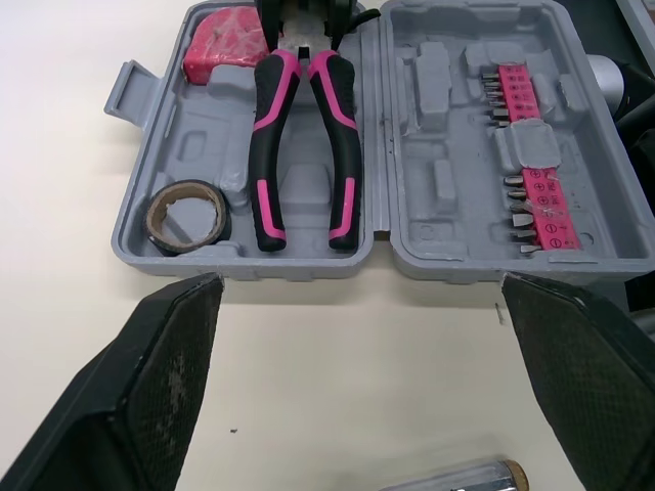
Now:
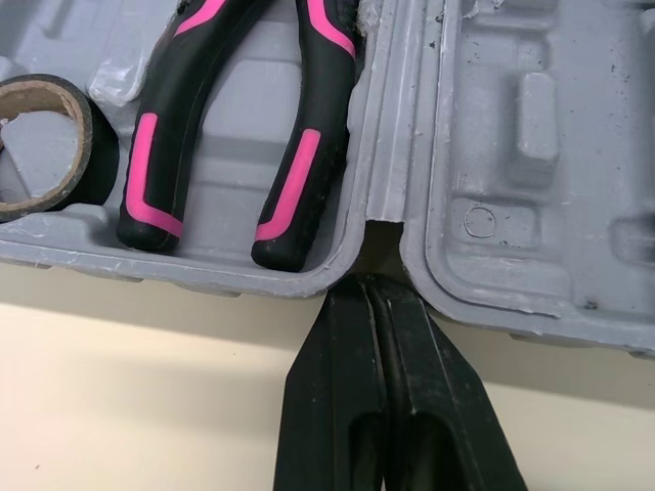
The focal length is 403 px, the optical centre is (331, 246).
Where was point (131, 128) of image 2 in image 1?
[242, 201]
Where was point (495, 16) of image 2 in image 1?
[418, 134]
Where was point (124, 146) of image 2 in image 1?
[234, 213]
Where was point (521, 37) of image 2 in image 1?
[432, 142]
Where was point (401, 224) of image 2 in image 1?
[389, 231]
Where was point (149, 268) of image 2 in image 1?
[274, 262]
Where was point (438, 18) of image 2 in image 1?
[391, 140]
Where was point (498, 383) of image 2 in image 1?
[447, 309]
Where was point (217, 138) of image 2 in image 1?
[288, 204]
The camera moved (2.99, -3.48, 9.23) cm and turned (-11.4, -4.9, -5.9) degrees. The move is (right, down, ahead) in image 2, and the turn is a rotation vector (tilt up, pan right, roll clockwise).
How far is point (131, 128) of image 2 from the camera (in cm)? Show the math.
In image 1: (242, 201)
Lens distortion: small
Corrected for the turn = (242, 201) rotated by (11.4, 4.9, 5.9) degrees = (284, 111)
Shift in x = 284 − 131 = 153 px
Pixels from centre = 284 − 331 = -47 px
Depth = (focal length × move right − pixels from centre × move ahead) ÷ shift = (403 × 2.99 − (-47) × 9.23) ÷ 153 = (1204.97 − (-433.81)) ÷ 153 = 1638.78 ÷ 153 = 10.7 cm
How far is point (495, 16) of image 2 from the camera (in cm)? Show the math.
In image 1: (418, 134)
Lens distortion: small
Corrected for the turn = (418, 134) rotated by (11.4, 4.9, 5.9) degrees = (480, 50)
Shift in y = 50 − 16 = 34 px
Pixels from centre = 50 − 246 = -196 px
Depth = (focal length × move down − pixels from centre × move ahead) ÷ shift = (403 × (-3.48) − (-196) × 9.23) ÷ 34 = (-1402.44 − (-1809.08)) ÷ 34 = 406.64 ÷ 34 = 12.0 cm
